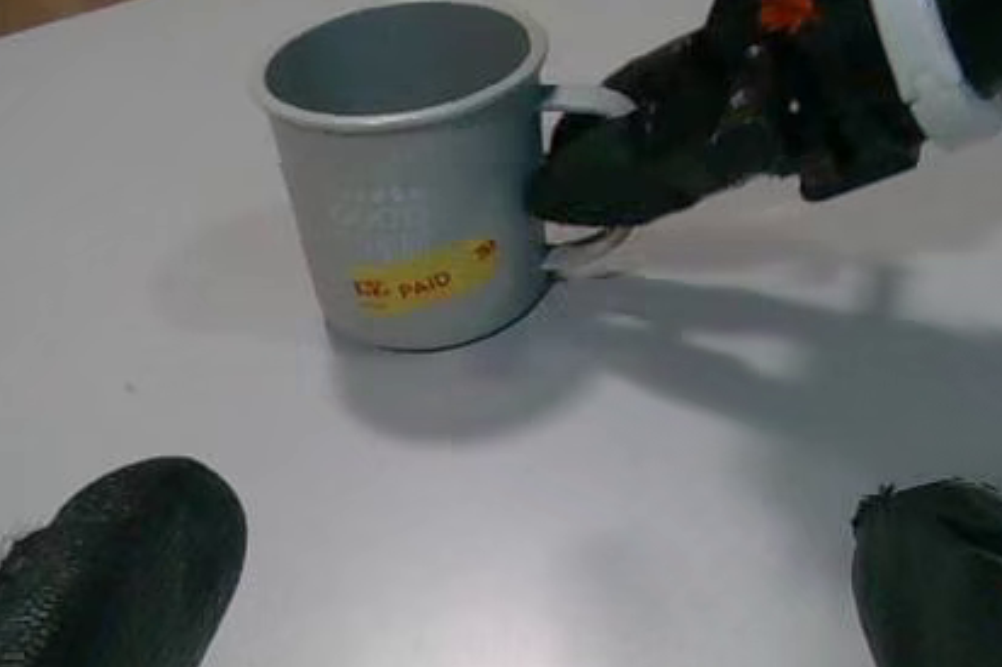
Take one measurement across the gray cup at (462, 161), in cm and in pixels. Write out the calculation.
Actual size ≈ 10.3 cm
Edge pixels: (415, 1), (509, 320)
Size in the image = √((509 − 415)² + (320 − 1)²) = 333 px
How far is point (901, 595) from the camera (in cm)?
8.9
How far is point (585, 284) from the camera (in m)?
0.320
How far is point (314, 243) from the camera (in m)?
0.297
